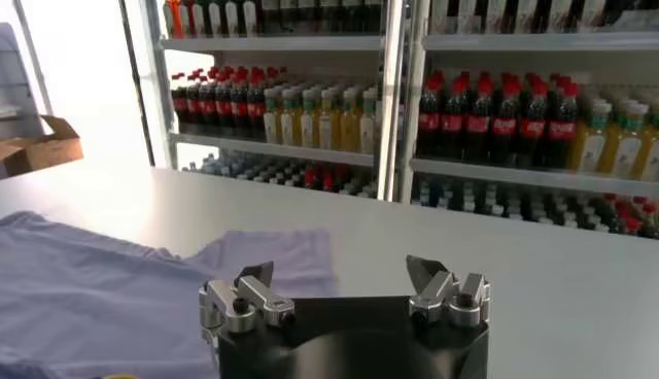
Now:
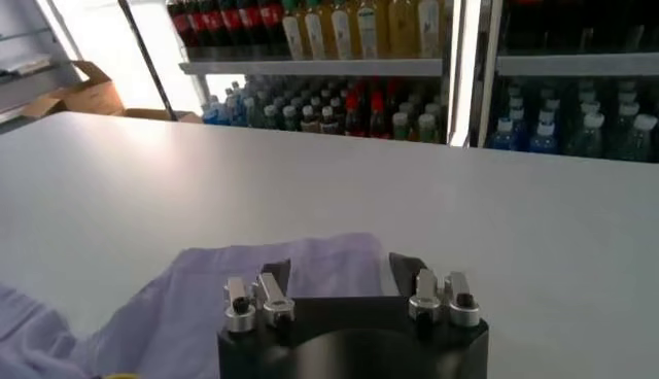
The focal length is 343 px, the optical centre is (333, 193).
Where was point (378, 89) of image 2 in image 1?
[329, 171]
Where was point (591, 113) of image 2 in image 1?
[468, 201]
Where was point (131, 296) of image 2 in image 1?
[199, 249]
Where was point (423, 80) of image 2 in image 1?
[361, 168]
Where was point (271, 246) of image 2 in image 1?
[274, 233]
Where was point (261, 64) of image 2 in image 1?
[240, 142]
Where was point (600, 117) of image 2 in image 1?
[473, 204]
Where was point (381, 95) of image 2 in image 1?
[331, 176]
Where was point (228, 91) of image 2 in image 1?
[205, 160]
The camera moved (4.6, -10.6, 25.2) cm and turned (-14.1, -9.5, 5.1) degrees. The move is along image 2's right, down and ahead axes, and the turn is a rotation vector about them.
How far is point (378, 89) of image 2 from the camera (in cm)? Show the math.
Match in image 1: (329, 171)
Lens distortion: small
With the camera's turn undone = (329, 171) rotated by (14.1, 9.5, -5.1) degrees = (382, 80)
Disparity in y = 80 − 89 = -9 px, too small to triangulate
Depth ≈ 99.0 cm
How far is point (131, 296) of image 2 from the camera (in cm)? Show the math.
Match in image 1: (199, 249)
Lens distortion: small
With the camera's turn undone = (199, 249) rotated by (14.1, 9.5, -5.1) degrees = (264, 172)
Disparity in x = 264 − 131 = 133 px
Pixels from centre = 264 − 333 = -69 px
Depth = (focal length × move right − pixels from centre × move ahead) / disparity = (343 × 4.6 − (-69) × 25.2) / 133 = (1577.8 − (-1738.8)) / 133 = 3316.6 / 133 = 24.9 cm
